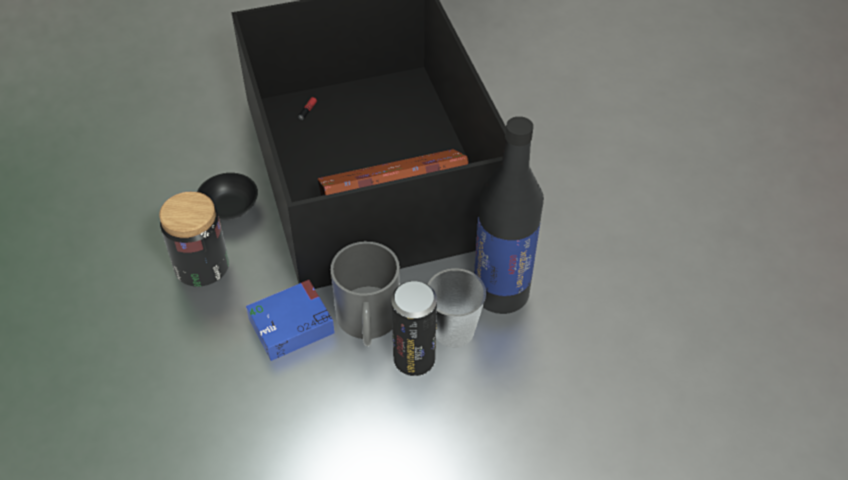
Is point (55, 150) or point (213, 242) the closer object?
point (213, 242)

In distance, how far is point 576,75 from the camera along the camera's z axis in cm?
155.5

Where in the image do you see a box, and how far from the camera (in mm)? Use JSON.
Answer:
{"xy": [290, 320], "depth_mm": 1198}

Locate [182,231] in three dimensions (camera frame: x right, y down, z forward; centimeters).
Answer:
(-30.1, -1.1, 118.2)

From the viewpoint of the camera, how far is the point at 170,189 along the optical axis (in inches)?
54.52

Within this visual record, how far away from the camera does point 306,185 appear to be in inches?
54.62

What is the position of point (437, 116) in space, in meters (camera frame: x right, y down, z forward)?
(0.021, -0.194, 1.485)

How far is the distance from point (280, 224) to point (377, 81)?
0.33m

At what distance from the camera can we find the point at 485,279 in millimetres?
1204

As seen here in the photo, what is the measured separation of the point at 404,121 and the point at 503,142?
0.28m

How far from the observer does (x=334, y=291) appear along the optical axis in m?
1.18

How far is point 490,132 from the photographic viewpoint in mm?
1280

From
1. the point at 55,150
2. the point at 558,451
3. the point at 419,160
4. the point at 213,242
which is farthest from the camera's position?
the point at 55,150

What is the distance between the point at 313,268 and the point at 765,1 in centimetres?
99.3

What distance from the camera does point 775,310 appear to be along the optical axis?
1251 mm

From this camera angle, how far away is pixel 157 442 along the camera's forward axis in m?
1.12

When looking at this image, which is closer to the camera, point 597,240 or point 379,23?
point 597,240

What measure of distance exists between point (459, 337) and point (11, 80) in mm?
884

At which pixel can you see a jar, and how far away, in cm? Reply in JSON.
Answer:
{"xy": [194, 239], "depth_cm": 119.5}
